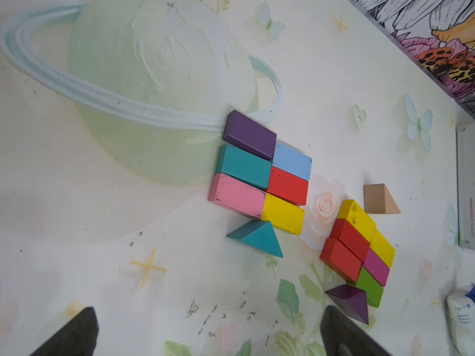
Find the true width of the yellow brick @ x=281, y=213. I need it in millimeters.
30 mm

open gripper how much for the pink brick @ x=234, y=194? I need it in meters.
0.029 m

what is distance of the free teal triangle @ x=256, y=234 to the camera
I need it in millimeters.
228 mm

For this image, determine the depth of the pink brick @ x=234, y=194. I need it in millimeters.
236 mm

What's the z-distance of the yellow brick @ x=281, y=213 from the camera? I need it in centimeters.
26.2 cm

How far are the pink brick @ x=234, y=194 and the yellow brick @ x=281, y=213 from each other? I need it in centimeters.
6.6 cm

